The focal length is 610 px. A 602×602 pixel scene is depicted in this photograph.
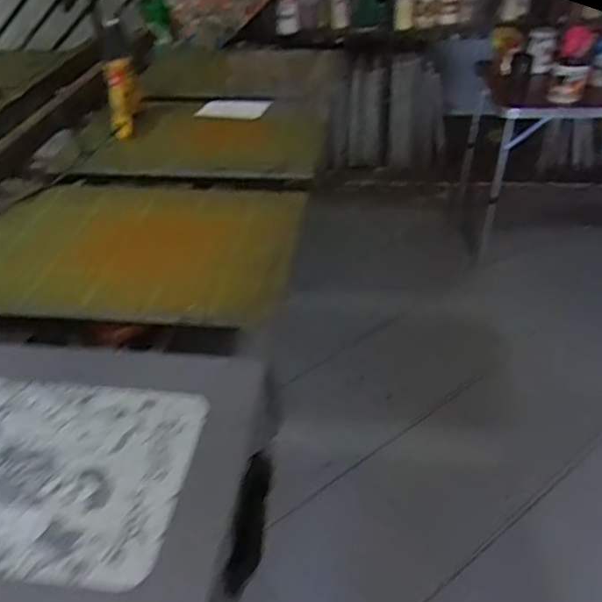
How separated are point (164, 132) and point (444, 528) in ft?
4.28

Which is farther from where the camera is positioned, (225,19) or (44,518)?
(225,19)

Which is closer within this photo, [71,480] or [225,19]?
[71,480]

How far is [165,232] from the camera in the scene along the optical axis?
3.353 feet

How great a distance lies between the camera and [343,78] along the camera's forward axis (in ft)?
6.99

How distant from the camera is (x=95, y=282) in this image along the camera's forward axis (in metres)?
1.07

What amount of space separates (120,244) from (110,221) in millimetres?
74

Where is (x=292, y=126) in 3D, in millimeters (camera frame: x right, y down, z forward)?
(-20, -422, 1470)

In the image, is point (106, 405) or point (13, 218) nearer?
point (106, 405)

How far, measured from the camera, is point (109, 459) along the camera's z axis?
27.09 inches

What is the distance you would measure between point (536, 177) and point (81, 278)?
2078mm

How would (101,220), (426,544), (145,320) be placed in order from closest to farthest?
(145,320) → (101,220) → (426,544)

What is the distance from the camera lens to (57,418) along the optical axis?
2.423 ft

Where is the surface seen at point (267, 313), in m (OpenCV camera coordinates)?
(-0.057, 0.021, 1.016)

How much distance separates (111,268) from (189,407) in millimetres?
416

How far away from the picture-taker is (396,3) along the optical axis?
196.9 centimetres

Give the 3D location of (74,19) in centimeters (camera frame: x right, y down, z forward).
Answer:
(-93.9, -116.4, 250.4)

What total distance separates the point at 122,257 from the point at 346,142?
5.728 ft

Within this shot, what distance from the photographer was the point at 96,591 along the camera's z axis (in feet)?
1.90

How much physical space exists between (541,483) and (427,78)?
140.4cm

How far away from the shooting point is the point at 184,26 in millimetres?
2251

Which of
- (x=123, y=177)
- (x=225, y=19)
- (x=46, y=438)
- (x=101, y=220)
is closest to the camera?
(x=46, y=438)

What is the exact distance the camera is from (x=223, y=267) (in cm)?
98.1
